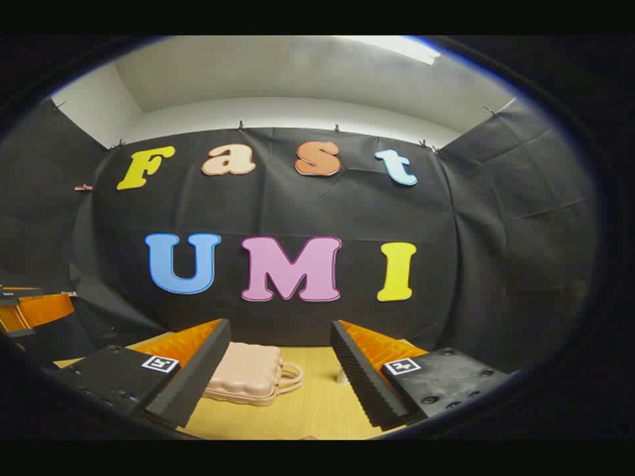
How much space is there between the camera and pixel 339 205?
74.1 centimetres

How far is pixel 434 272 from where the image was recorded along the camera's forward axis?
783mm

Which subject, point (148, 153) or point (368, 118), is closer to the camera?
point (148, 153)

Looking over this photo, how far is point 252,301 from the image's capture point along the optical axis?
2.210 ft

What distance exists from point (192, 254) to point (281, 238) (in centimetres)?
36.4

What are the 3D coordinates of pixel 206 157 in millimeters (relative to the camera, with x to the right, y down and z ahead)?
(-458, -419, 700)

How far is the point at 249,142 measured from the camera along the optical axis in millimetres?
737

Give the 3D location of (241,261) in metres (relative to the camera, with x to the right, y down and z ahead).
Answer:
(-0.271, 0.094, 0.683)

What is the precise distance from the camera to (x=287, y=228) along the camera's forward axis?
70.5 cm

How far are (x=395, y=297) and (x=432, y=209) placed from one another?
488 mm

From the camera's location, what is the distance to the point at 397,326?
74.7 cm

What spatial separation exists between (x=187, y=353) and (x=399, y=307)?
2.759 ft

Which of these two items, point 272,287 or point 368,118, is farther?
point 368,118

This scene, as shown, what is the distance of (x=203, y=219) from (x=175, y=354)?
738 millimetres

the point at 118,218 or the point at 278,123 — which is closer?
the point at 118,218

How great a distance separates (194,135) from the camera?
692 millimetres

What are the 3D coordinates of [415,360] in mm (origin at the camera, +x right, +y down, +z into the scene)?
(53, 64, 68)

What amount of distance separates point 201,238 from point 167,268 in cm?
22.9

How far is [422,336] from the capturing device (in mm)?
766

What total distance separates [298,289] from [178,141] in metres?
0.97

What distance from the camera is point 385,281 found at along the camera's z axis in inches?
29.18
